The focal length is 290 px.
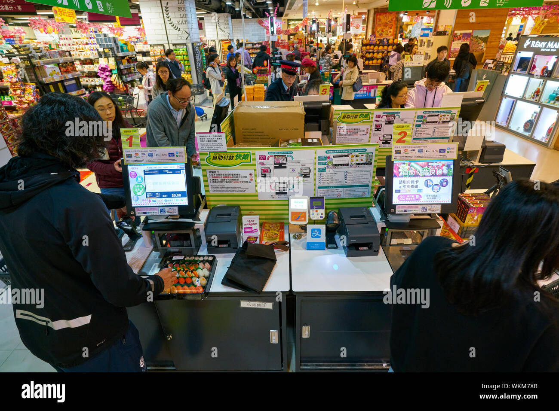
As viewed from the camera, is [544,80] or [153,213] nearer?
[153,213]

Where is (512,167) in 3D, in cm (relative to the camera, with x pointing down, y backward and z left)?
(-43, -331, -264)

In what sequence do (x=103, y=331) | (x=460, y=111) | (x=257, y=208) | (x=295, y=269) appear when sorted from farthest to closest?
1. (x=460, y=111)
2. (x=257, y=208)
3. (x=295, y=269)
4. (x=103, y=331)

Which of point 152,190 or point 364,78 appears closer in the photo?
point 152,190

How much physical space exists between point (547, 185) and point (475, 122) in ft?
9.56

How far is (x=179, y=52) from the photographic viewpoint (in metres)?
9.46

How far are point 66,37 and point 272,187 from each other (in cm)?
1202

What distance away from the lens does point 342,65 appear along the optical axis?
366 inches

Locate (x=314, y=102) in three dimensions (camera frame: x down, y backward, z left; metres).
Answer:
(-1.21, -3.44, -0.42)

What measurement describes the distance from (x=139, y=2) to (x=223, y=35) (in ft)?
28.8

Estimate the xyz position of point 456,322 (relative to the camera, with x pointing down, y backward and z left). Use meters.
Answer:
(0.41, -1.01, -0.62)

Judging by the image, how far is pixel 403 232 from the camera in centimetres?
213

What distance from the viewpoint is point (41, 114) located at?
1117mm

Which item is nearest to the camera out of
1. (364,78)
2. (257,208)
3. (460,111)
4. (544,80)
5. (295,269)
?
(295,269)

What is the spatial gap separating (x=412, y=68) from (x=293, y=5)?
9.49 meters

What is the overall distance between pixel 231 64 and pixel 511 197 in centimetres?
870

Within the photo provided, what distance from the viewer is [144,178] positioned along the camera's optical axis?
201 centimetres

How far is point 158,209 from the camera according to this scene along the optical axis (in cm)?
204

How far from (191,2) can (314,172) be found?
9.76 m

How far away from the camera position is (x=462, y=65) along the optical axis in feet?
25.6

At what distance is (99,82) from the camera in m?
9.23

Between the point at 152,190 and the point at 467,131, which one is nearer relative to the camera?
the point at 152,190
